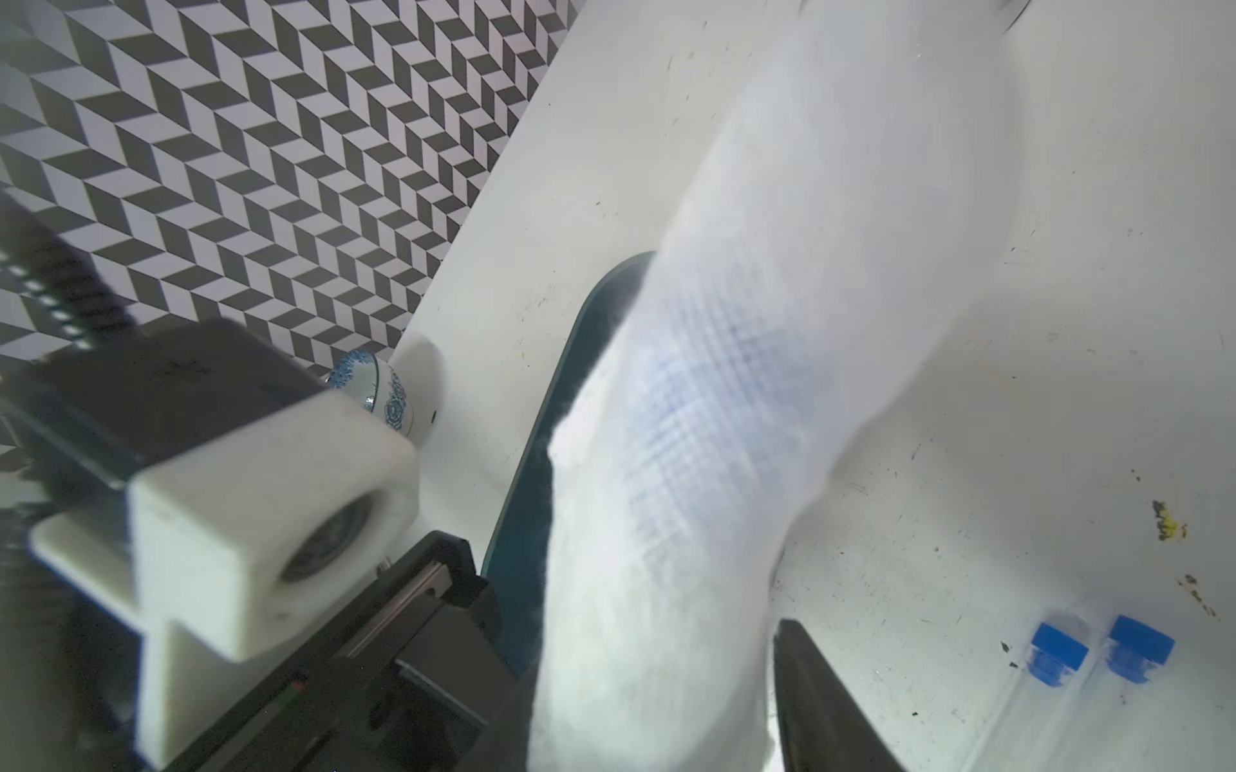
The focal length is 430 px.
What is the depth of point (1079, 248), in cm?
21.6
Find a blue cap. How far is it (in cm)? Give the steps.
Location: (1062, 652)
Edge pixels: (1039, 679), (1066, 634)
Span in pixels = sqrt((1066 - 1039)^2 + (679 - 634)^2) = 52 px
Physical span: about 2.1 cm
Depth = focal length * physical span / span in pixels = 430 * 2.1 / 52 = 17.4 cm
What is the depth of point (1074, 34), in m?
0.248
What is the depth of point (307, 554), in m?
0.069
